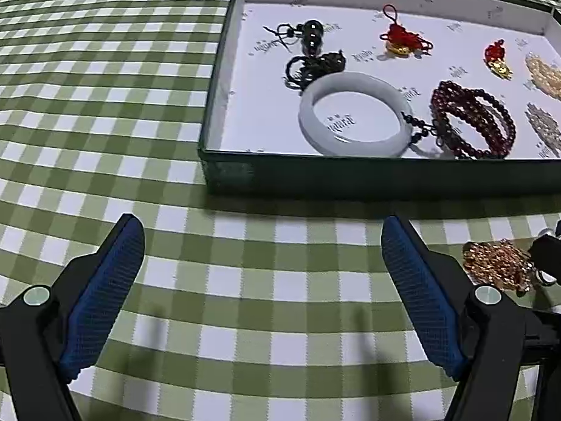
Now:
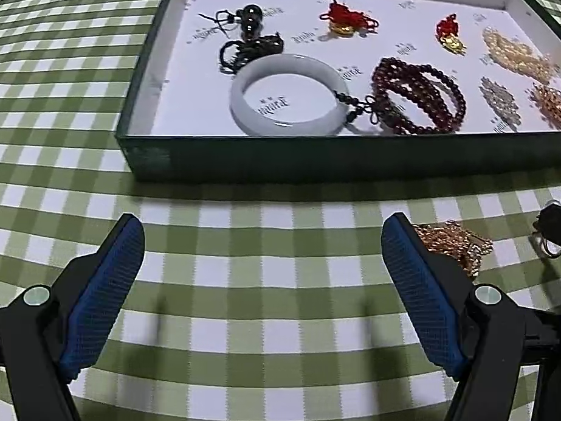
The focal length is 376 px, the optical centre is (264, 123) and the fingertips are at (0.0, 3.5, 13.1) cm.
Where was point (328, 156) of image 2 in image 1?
[391, 176]
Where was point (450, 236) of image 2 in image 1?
[507, 254]
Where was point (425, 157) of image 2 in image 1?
[479, 179]
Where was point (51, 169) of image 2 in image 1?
[113, 177]
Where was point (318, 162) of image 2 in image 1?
[383, 182]
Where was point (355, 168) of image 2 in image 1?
[417, 189]
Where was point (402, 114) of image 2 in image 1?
[460, 137]
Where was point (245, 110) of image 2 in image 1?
[318, 128]
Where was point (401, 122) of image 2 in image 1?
[461, 145]
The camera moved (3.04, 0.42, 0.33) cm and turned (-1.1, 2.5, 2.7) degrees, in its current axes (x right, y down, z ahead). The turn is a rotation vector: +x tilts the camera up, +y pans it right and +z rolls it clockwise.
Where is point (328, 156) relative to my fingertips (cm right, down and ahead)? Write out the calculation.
Match in image 1: (391, 176)
Lens distortion: too large to triangulate
Depth by eye ≈ 16.5 cm
Right of the camera = (x − centre x) × depth / focal length = (328 − 264) × 16.5 / 376 = 2.8 cm
Down from the camera = (y − centre y) × depth / focal length = (156 − 123) × 16.5 / 376 = 1.4 cm
Offset = (right, down, depth) − fingertips = (2.8, 1.4, 16.5) − (0.0, 3.5, 13.1) = (2.8, -2.1, 3.4) cm
Between the fingers? no
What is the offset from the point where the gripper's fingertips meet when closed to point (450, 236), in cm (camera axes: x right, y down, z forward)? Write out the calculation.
Match in image 1: (507, 254)
Lens distortion: too large to triangulate
Depth by eye ≈ 15.2 cm
Right of the camera ≈ 8.6 cm
Down from the camera ≈ 5.2 cm
Offset = (right, down, depth) − fingertips = (8.6, 5.2, 15.2) − (0.0, 3.5, 13.1) = (8.6, 1.7, 2.1) cm
Between the fingers? no
